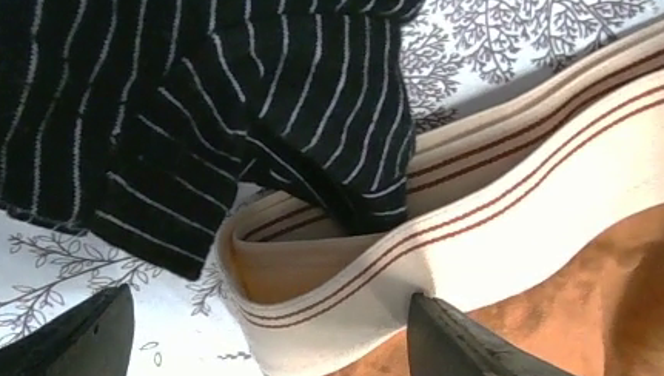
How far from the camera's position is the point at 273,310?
0.439 ft

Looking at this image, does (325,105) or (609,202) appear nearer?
(325,105)

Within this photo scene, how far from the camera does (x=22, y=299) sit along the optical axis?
14.8cm

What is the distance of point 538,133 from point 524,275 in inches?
1.25

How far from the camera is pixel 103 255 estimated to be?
147 mm

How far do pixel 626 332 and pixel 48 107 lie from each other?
162mm

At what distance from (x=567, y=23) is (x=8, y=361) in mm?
124

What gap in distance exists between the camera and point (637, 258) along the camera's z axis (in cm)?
17.2

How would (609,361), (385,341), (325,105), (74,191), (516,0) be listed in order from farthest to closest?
(609,361), (385,341), (516,0), (325,105), (74,191)

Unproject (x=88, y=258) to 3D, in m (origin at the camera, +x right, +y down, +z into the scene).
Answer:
(-0.056, 0.016, 0.147)

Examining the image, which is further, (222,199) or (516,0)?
(516,0)

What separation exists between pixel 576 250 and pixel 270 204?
0.072 m

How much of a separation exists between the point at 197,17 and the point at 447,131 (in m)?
0.073

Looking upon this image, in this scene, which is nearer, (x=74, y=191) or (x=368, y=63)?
(x=74, y=191)

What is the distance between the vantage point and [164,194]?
3.71 inches

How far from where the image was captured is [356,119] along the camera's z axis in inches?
4.43

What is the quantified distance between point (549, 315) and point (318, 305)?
69mm

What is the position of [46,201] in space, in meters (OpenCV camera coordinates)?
(-0.036, 0.002, 0.082)

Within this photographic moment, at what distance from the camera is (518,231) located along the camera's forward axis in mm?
145

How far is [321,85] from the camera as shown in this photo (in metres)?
0.104

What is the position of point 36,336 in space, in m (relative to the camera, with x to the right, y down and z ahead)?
(-0.049, 0.025, 0.105)

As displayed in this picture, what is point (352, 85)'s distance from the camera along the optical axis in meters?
0.107

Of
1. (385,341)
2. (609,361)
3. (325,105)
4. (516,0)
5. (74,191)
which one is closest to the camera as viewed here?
(74,191)
